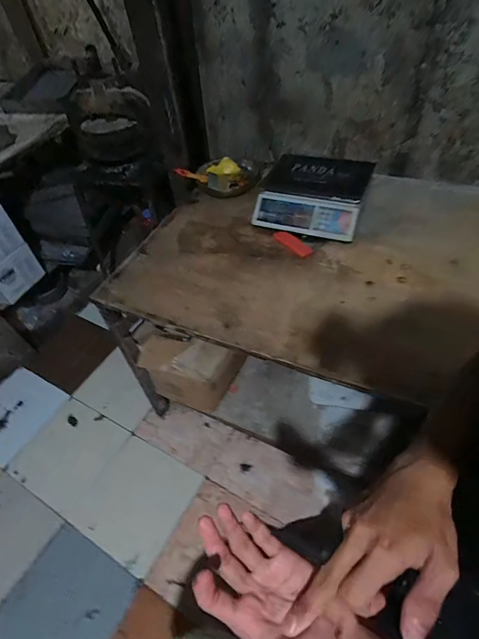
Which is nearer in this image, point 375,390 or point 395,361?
point 375,390

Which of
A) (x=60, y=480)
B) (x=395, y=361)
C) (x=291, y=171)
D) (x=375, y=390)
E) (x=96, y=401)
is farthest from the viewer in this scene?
(x=96, y=401)

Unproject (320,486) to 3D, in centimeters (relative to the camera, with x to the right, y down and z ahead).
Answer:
(31.4, 64.9, 139.1)

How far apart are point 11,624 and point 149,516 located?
0.528 metres

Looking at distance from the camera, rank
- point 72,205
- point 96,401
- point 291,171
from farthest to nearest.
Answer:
point 72,205, point 96,401, point 291,171

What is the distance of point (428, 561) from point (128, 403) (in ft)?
5.172

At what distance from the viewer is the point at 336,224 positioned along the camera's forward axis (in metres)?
1.063

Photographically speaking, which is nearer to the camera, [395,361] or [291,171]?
[395,361]

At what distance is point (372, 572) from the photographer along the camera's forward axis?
0.958 ft

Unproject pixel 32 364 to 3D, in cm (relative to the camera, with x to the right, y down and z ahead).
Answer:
(-113.1, 24.4, 195.6)

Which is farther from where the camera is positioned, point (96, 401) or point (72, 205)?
point (72, 205)

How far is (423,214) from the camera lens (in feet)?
4.058

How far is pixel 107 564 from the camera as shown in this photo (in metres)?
1.315

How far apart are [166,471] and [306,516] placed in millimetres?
600

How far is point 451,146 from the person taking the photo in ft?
4.802

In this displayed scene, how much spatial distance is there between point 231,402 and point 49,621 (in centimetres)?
94.9

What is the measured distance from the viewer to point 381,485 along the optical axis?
344mm

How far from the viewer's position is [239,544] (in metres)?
0.336

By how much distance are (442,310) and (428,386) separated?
0.199m

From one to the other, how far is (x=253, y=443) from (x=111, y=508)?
0.633m

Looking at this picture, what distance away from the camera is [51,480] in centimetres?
152.3

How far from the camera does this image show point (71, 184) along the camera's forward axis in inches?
76.10

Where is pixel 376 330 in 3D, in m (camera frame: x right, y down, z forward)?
(0.355, 0.028, 0.929)
